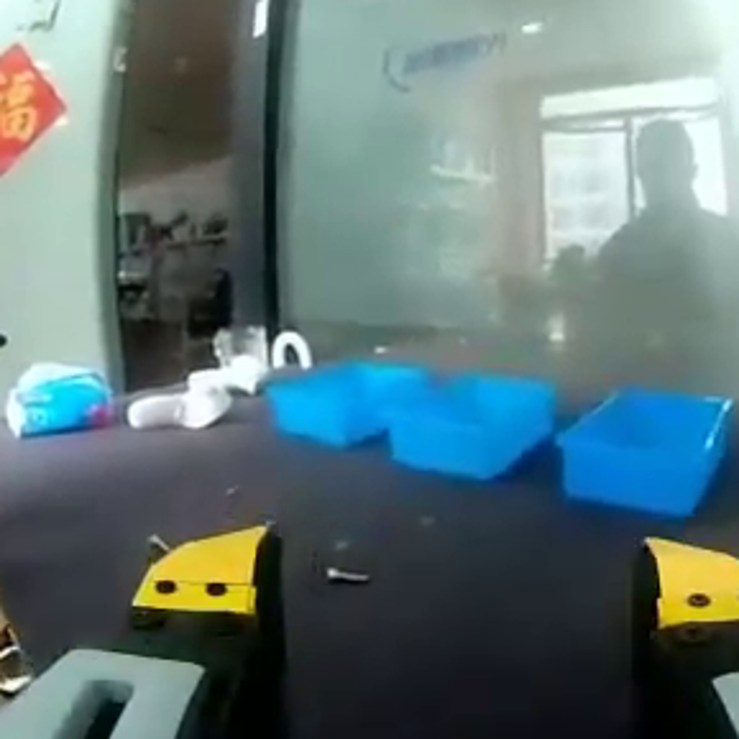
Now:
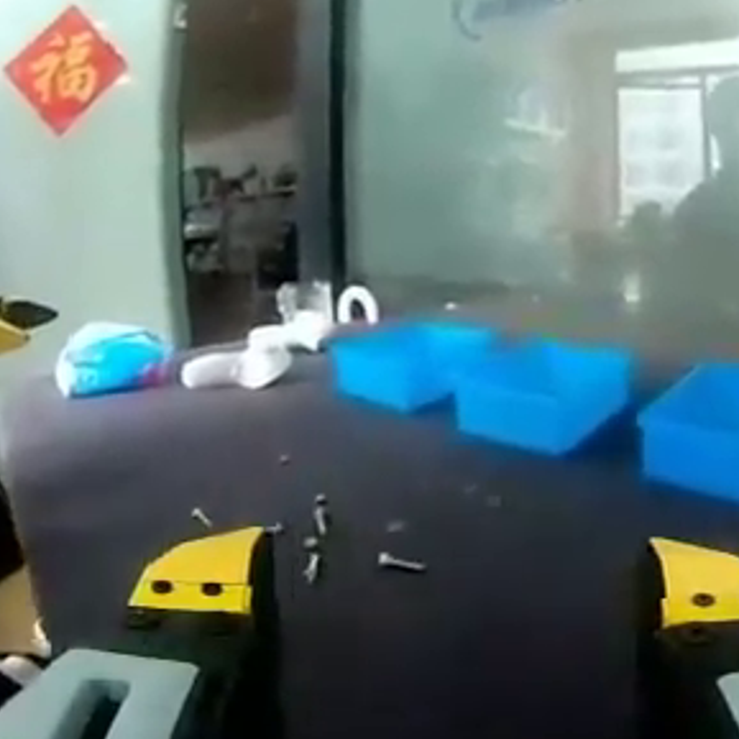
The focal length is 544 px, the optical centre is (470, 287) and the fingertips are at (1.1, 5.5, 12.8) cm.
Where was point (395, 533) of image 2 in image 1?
[341, 550]
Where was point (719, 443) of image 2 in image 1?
[635, 460]
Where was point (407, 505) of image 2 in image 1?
[351, 527]
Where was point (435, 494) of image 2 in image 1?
[376, 518]
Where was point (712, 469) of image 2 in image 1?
[629, 484]
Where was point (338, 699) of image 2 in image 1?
[331, 706]
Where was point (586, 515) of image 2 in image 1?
[518, 531]
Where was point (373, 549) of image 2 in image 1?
[322, 566]
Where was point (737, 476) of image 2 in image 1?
[653, 490]
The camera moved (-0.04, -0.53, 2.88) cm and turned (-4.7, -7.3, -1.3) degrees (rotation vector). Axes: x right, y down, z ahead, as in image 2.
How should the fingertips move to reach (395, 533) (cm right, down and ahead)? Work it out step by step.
In image 1: (341, 550)
Lens distortion: too large to triangulate
Estimated depth ≈ 31.3 cm
Right of the camera ≈ -4.7 cm
Down from the camera ≈ 15.3 cm
Offset = (right, down, depth) - fingertips = (-4.7, 15.3, 31.3) - (1.1, 5.5, 12.8) = (-5.8, 9.8, 18.5) cm
Is that point where the fingertips would close? no
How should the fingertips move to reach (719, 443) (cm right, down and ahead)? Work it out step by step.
In image 1: (635, 460)
Lens distortion: too large to triangulate
Estimated depth ≈ 32.6 cm
Right of the camera ≈ 16.7 cm
Down from the camera ≈ 10.4 cm
Offset = (right, down, depth) - fingertips = (16.7, 10.4, 32.6) - (1.1, 5.5, 12.8) = (15.6, 4.9, 19.8) cm
Is that point where the fingertips would close? no
